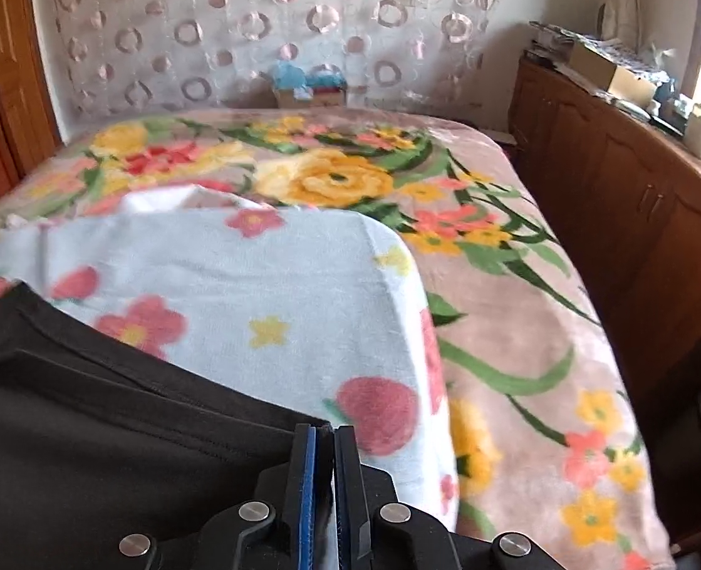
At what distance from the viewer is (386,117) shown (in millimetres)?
1239

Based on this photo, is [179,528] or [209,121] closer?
[179,528]

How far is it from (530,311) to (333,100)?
53.75 inches

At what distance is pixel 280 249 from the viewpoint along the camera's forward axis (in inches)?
9.35

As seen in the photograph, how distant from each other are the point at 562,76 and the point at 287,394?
1.777m

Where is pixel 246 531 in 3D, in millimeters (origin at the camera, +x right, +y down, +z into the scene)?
(-20, 47, 63)

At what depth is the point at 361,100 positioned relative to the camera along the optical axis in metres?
1.777

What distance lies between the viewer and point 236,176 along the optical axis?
864 mm

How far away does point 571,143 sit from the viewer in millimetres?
1333

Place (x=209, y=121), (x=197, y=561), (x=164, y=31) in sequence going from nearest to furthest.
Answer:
(x=197, y=561)
(x=209, y=121)
(x=164, y=31)

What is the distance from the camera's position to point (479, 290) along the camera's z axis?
609mm

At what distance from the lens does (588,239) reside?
1284 mm

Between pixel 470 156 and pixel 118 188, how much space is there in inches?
37.30

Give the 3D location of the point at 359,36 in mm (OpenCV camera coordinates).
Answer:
(62, -1170, 1575)

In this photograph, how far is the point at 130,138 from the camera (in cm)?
102.5

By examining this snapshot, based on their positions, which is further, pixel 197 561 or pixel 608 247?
pixel 608 247

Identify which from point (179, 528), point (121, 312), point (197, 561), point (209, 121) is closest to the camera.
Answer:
point (197, 561)

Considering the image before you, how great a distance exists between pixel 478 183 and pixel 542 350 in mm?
546

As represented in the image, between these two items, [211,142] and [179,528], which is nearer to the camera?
[179,528]

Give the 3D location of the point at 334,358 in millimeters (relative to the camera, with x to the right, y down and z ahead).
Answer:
(-7, 34, 183)

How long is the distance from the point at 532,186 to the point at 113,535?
1893 mm

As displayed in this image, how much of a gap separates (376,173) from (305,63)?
111.8 centimetres

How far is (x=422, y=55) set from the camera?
1625 millimetres
